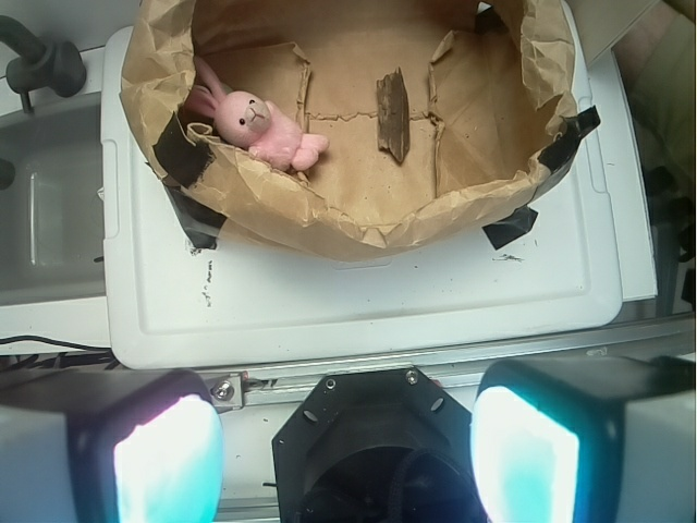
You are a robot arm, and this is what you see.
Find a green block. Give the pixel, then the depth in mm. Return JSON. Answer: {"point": null, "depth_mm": null}
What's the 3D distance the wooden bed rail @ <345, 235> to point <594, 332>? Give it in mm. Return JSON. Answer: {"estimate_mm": null}
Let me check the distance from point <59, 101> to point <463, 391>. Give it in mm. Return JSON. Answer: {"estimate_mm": 441}
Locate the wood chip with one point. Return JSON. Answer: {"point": [393, 113]}
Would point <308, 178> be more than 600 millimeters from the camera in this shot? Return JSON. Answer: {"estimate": false}
